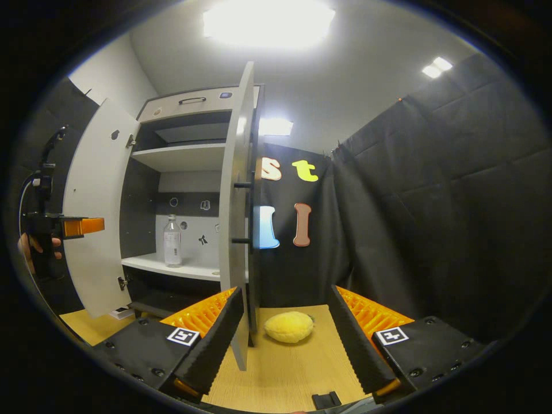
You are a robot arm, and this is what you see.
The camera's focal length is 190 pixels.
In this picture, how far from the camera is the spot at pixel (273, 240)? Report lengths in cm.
The spot at pixel (273, 240) sits about 95.1 cm away.

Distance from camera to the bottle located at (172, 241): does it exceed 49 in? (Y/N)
N

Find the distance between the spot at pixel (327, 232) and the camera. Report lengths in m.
Estimated at 1.250 m.

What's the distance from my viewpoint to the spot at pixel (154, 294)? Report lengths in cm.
58.1 cm or so.

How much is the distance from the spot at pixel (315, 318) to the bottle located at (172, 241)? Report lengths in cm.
About 80.6 cm.

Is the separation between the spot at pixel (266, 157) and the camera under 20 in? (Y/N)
N

